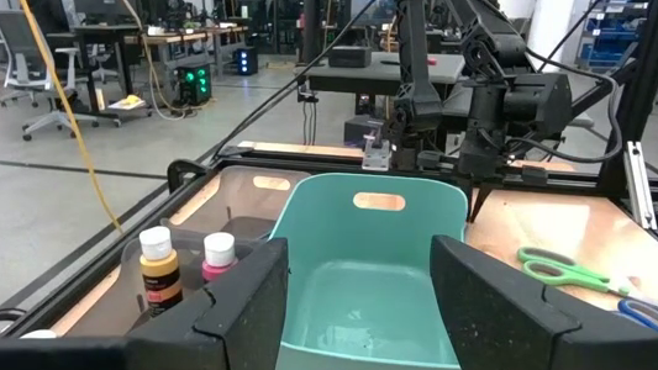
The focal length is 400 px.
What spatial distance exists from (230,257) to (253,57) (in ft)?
18.423

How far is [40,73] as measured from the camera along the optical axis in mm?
3488

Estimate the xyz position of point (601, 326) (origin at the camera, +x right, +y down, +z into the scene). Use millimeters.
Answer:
(41, 21, 60)

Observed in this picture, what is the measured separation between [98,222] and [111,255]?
2034mm

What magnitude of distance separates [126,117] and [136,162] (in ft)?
4.262

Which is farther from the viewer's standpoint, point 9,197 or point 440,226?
point 9,197

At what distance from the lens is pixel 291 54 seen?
5.546 meters

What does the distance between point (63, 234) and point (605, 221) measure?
2364 millimetres

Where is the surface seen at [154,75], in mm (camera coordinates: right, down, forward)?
(-1901, -1193, 4284)

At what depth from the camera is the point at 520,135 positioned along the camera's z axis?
54.3 cm

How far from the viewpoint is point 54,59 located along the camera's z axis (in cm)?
344.1

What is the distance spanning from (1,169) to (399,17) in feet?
11.031

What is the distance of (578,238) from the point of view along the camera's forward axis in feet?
1.940

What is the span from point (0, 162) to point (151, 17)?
7.061 ft

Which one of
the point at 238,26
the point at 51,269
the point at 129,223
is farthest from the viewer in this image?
the point at 238,26

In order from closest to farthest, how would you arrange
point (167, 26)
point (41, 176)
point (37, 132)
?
point (41, 176), point (37, 132), point (167, 26)

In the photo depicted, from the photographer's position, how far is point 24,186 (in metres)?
2.605

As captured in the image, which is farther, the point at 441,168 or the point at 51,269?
the point at 51,269

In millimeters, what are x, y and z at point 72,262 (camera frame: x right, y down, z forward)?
(-1226, 369, 1868)

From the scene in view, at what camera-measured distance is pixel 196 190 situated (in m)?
0.677

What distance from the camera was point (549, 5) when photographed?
5069 millimetres

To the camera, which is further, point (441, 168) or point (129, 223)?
point (129, 223)

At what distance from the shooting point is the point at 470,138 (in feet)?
1.852
